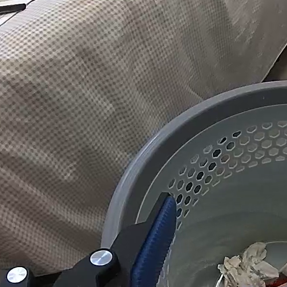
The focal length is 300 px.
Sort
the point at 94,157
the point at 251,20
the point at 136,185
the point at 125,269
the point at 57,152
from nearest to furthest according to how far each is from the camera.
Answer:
the point at 125,269, the point at 136,185, the point at 57,152, the point at 94,157, the point at 251,20

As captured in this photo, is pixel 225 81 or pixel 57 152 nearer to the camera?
pixel 57 152

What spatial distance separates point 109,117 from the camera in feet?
1.274

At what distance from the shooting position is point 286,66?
91.2cm

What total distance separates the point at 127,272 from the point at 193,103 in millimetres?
467

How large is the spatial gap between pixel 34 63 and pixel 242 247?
336mm

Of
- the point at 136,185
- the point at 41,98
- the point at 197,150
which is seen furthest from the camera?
the point at 41,98

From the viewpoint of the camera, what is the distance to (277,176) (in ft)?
0.919

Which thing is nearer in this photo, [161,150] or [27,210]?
[161,150]

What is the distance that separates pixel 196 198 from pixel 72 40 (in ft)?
0.722

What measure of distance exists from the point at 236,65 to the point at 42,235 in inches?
19.94

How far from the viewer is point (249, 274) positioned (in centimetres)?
33.4

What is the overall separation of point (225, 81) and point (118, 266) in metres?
0.577

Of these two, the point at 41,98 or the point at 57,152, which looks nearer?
the point at 41,98

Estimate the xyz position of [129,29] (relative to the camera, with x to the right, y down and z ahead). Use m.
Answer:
(-0.025, -0.145, 0.369)

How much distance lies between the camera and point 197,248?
30.1cm

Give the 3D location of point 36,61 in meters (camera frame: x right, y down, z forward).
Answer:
(-0.122, -0.084, 0.303)

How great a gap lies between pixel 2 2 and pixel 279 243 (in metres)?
0.575

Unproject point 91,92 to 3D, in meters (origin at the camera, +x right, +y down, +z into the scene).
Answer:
(-0.066, -0.061, 0.359)

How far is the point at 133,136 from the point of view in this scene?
426 millimetres

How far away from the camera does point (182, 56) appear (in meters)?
0.459

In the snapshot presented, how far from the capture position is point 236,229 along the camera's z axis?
32.9 cm

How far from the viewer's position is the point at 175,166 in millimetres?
229
